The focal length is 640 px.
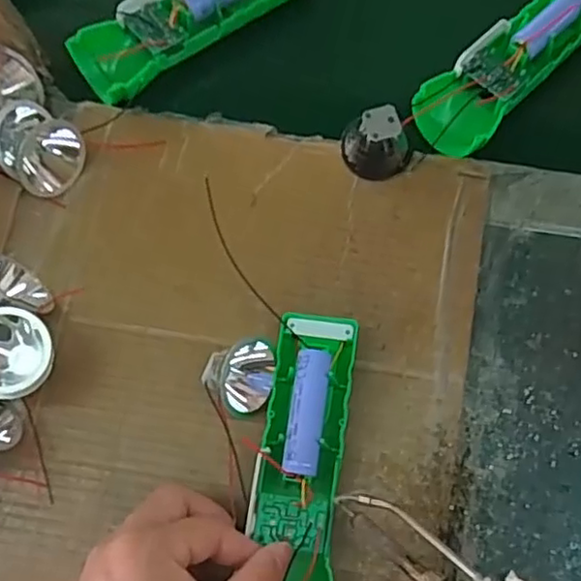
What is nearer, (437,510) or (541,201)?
(437,510)

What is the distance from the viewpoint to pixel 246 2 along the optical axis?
42.4cm

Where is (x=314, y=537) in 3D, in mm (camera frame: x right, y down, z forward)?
(11, 120, 298)

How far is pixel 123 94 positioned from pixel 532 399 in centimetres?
29.8

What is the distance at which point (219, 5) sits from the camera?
42.0 centimetres

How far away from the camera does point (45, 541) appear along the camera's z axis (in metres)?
0.333

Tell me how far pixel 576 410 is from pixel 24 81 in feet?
1.186

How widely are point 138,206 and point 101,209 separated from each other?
0.073 ft

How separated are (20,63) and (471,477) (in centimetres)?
33.9

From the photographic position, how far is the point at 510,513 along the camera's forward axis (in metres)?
0.325

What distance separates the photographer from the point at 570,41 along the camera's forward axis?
1.289ft

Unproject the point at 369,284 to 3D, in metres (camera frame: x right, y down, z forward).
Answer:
(0.046, -0.003, 0.369)

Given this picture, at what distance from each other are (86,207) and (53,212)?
1.9 cm

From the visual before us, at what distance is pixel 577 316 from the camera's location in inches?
13.92

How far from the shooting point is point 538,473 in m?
0.330

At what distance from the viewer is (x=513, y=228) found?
37.4 centimetres

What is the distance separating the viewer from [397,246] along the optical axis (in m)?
0.374

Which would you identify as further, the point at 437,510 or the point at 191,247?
the point at 191,247

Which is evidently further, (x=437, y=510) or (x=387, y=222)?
(x=387, y=222)

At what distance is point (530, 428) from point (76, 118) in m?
0.324

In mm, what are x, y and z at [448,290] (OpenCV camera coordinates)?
(91, 0, 362)
